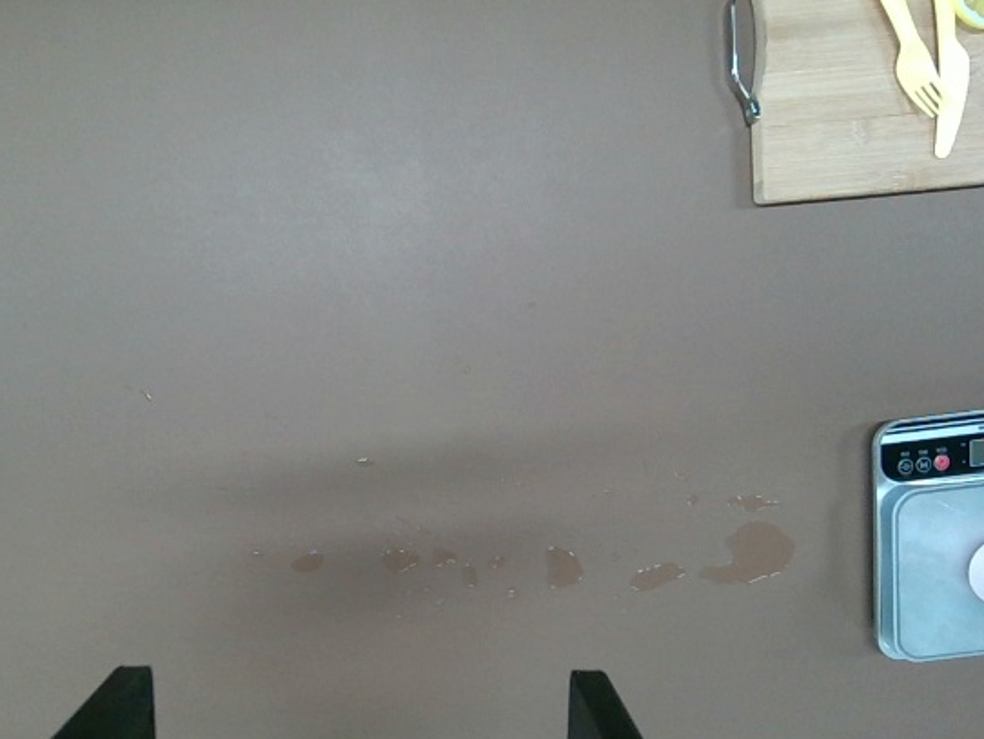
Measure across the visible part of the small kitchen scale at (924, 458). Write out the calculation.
Physical size ≈ 19.5 cm
Opposite edges: (927, 418), (927, 660)
Apparent size = 660 - 418 = 242 px
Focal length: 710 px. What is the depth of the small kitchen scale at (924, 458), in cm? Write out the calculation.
Distance = focal length × physical size / apparent size = 710 × 19.5 / 242 = 57.2 cm
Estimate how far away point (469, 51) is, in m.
0.516
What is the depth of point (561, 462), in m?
0.567
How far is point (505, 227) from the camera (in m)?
0.537
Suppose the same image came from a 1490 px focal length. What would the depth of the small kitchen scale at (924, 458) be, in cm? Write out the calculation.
Distance = focal length × physical size / apparent size = 1490 × 19.5 / 242 = 120.1 cm
